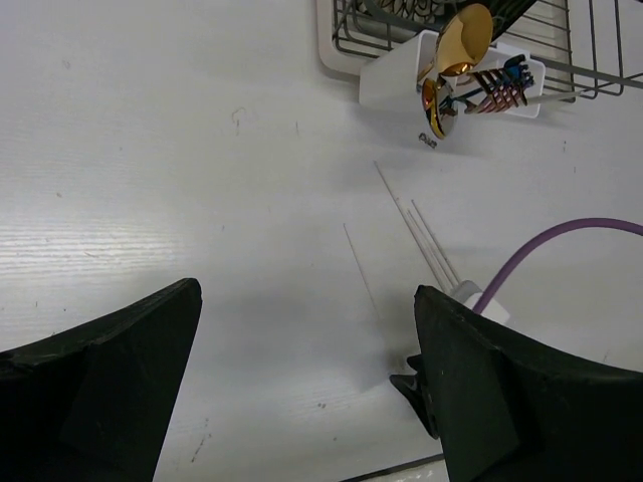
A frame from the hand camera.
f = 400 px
What's the camera-distance offset of pixel <549, 27> beyond pixel <68, 248>? Use m. Answer in a sentence.
=> Taking pixel <68, 248> as the reference, pixel <549, 27> is farther away by 0.221 metres.
How far away from the viewer does pixel <453, 455> sit? Use m. Answer in a sentence.
=> Pixel <453, 455> is at a depth of 0.104 metres.
Does the gap between the lens and pixel <385, 420> exceed 0.9 metres? (yes/no)
=> No
how far away is pixel <214, 147> from the camera in this shot
Use m. Answer in a sentence.
=> Pixel <214, 147> sits 0.389 metres from the camera.
Tell me the distance from the camera to pixel <356, 63>. Use m. Answer in a sentence.
=> The camera sees pixel <356, 63> at a depth of 0.408 metres.
Let me know the depth of pixel <468, 384>. Use m. Answer in a sentence.
=> By my estimate, pixel <468, 384> is 0.093 metres from the camera.
